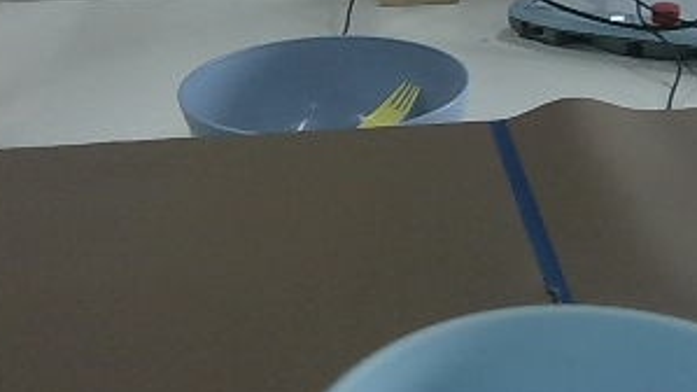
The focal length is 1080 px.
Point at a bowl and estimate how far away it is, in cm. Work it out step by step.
Location: (313, 80)
Endpoints: (177, 91), (466, 75)
Apparent span = √((466 - 177)² + (91 - 75)²) = 289 px
Real span ≈ 19.5 cm
Distance = focal length · real span / apparent span = 1080 · 19.5 / 289 = 72.9 cm
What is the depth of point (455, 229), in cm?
53.0
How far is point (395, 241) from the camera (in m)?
0.521
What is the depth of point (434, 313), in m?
0.463
